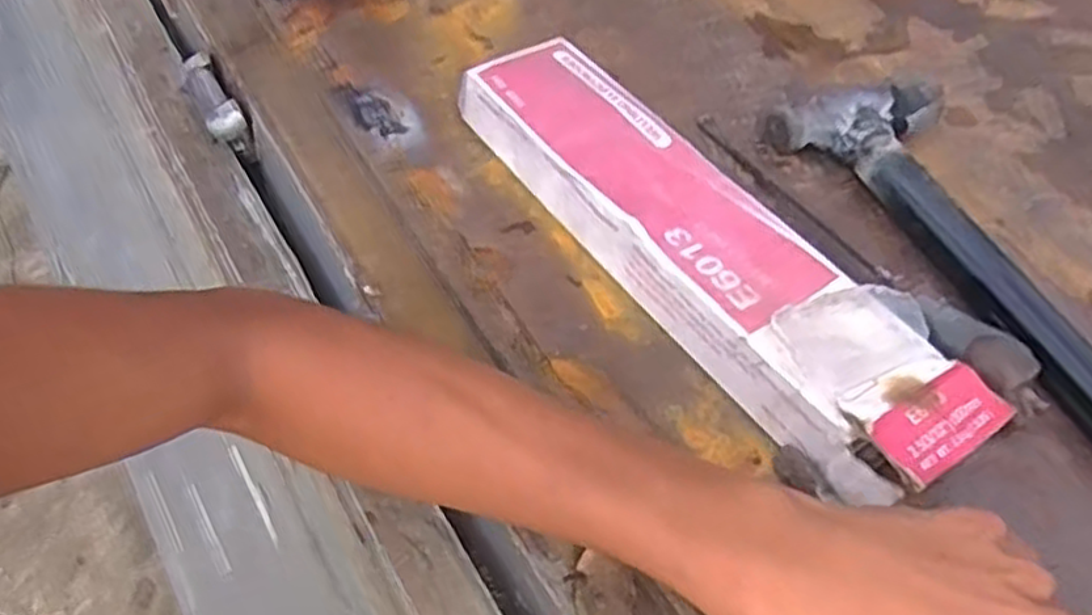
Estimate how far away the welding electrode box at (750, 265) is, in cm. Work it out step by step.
Endpoints: (519, 51), (946, 475)
Actual size ≈ 33.3 cm
Size in pixels = √((946 − 519)² + (475 − 51)²) = 602 px
Focal length ≈ 830 px
Distance from the camera = focal length × actual size ÷ size in pixels = 830 × 33.3 ÷ 602 = 45.9 cm
